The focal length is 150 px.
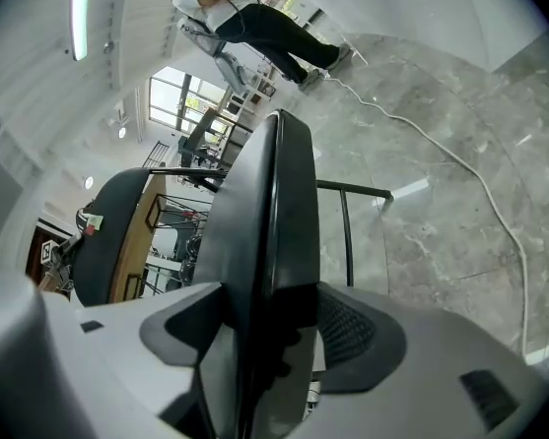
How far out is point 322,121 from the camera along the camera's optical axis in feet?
2.473

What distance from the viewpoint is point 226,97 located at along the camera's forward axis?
212.5 cm

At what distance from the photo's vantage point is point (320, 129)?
29.71 inches

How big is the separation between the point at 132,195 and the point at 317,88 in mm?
1361

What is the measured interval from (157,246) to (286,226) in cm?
243.0

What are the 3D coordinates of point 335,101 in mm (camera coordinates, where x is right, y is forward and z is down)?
(368, 695, -683)

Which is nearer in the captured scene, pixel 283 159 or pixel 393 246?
pixel 283 159

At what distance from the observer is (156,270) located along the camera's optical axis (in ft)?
6.167

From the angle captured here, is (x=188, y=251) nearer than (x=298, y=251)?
No

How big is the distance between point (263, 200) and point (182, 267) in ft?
5.578

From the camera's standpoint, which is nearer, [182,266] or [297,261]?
[297,261]

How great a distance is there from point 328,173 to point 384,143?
0.856 ft

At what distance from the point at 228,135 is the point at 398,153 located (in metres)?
2.368

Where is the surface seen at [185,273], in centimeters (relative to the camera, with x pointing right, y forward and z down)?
(-92.1, 136.4, 57.4)

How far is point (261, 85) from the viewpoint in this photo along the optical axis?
6.876ft

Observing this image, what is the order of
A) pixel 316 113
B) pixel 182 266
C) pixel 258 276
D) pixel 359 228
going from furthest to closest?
pixel 182 266, pixel 316 113, pixel 359 228, pixel 258 276

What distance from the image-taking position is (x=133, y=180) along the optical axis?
319mm

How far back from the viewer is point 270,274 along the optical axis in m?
0.078

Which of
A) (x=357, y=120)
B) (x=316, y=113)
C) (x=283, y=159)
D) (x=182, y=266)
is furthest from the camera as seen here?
(x=182, y=266)

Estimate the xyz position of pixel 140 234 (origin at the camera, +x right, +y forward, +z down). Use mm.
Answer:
(-729, 634, 92)

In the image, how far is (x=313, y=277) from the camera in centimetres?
9.0

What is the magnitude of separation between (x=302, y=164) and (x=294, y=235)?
0.171 feet

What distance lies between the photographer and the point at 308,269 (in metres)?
0.088
